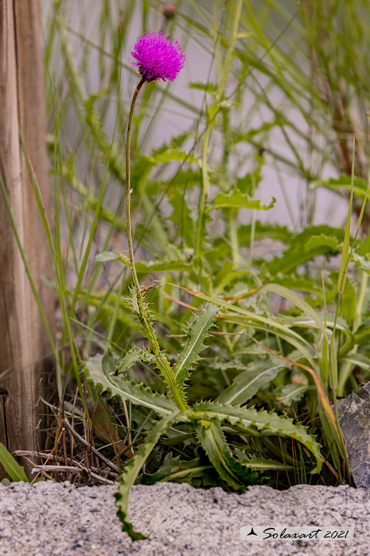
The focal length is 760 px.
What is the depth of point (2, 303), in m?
0.53
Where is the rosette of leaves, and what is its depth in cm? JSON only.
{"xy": [194, 416], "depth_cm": 43.1}
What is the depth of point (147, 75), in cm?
38.0
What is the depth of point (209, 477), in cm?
45.0
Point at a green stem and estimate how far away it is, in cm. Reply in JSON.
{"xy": [139, 293], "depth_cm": 41.2}
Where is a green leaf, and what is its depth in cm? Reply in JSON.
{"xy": [260, 424], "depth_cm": 43.2}
